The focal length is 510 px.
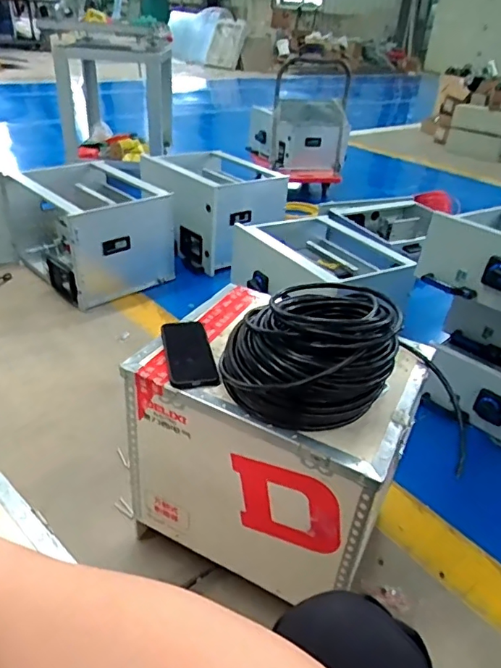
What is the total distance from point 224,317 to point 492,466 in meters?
0.891

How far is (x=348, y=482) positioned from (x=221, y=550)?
368 millimetres

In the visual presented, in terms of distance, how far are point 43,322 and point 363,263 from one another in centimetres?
122.6

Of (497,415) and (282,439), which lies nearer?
(282,439)

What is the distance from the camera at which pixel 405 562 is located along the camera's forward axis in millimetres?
1080

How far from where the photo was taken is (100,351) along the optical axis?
1.708 m

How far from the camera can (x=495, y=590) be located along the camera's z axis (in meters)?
1.049

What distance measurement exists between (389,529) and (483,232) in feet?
2.490

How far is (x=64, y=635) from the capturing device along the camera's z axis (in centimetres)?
25.1

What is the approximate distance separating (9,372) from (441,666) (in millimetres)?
1309

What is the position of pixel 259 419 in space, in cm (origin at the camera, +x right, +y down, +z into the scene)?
(1.4, 12.8, 75.8)

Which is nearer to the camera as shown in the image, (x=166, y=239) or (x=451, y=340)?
(x=451, y=340)

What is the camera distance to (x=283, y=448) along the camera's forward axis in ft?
2.425

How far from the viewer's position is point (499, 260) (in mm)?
1257

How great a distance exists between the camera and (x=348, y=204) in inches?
103.95

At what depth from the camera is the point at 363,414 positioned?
0.774 m

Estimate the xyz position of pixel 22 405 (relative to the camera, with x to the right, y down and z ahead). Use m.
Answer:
(-0.622, 0.195, 1.386)

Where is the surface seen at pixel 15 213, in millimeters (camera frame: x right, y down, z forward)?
(-947, -486, 2044)

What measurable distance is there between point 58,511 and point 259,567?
0.463 m

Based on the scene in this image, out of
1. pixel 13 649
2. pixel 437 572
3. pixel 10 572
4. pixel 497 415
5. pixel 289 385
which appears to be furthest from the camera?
pixel 497 415

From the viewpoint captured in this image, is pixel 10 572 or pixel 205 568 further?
pixel 205 568

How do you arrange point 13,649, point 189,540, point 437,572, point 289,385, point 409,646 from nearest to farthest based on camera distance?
1. point 13,649
2. point 409,646
3. point 289,385
4. point 189,540
5. point 437,572

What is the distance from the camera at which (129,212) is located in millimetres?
1888
